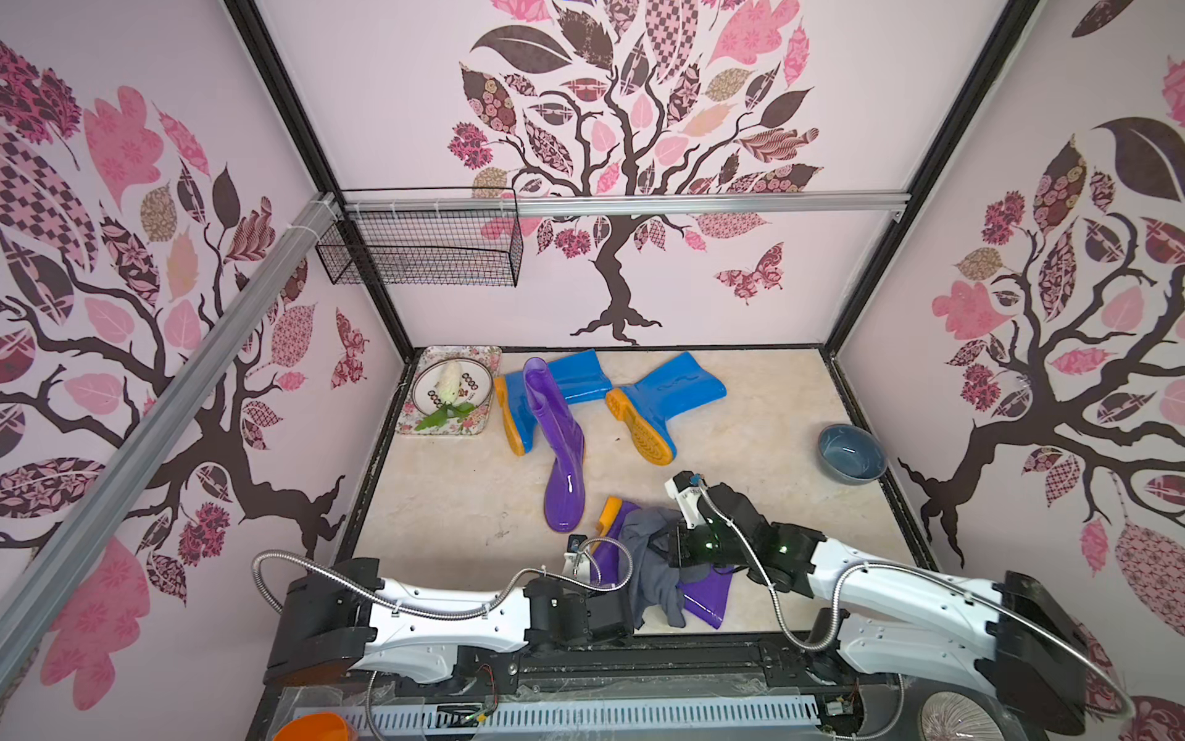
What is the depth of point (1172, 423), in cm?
53.5
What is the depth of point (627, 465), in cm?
99.9
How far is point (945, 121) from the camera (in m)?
0.833
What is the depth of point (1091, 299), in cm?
61.7
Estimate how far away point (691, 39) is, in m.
0.741
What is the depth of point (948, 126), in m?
0.825
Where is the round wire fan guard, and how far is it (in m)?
(950, 715), 0.690 m
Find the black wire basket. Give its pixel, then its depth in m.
(432, 231), 0.948 m
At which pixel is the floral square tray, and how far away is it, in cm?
(449, 391), 108.3 cm
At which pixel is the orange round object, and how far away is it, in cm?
(323, 726), 64.4 cm
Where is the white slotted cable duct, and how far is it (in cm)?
(392, 720), 70.8 cm
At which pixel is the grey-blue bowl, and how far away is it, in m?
(848, 454), 1.005 m
